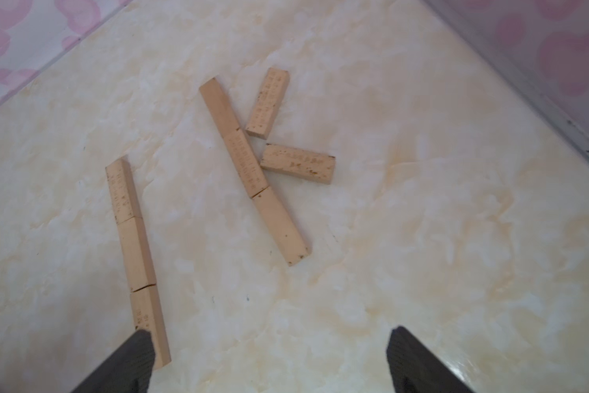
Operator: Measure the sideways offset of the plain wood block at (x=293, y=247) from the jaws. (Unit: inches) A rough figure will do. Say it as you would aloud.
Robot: right one inch
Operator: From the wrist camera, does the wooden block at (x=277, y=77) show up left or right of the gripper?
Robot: right
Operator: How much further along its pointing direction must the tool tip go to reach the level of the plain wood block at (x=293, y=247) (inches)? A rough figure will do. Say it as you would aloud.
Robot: six inches
